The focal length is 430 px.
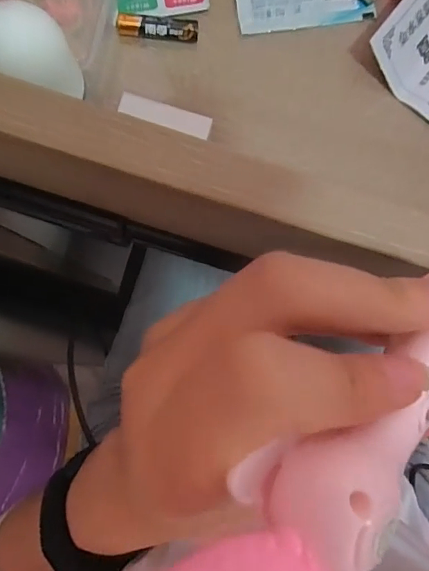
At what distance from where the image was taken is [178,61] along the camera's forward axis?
234 millimetres

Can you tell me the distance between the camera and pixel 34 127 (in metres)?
0.137

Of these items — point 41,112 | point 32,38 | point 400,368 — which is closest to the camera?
point 400,368

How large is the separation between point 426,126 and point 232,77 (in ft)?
0.366

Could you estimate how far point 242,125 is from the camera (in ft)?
0.777

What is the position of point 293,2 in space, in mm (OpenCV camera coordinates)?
(44, -157, 237)

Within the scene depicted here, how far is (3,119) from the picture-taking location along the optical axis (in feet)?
0.445

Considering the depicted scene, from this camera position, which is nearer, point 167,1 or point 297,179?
point 297,179

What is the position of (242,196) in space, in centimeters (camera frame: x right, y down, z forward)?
(0.9, -2.8, 13.7)

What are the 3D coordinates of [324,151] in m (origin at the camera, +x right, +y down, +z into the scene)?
(0.062, -0.075, 0.239)

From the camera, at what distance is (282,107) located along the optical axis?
241mm

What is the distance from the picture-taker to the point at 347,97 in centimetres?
24.2

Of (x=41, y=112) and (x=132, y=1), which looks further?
(x=132, y=1)

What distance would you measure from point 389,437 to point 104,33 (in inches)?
9.30

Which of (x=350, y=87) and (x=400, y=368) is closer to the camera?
(x=400, y=368)

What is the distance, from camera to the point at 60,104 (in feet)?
0.450

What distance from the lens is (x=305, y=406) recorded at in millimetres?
76

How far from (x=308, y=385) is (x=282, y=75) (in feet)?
0.705

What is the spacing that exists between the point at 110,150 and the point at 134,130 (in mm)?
10

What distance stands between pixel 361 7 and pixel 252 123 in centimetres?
9.0

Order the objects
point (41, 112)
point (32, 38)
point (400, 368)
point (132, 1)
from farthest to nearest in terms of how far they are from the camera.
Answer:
point (132, 1) → point (32, 38) → point (41, 112) → point (400, 368)

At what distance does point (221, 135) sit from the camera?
0.767 feet

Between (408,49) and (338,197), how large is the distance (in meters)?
0.150
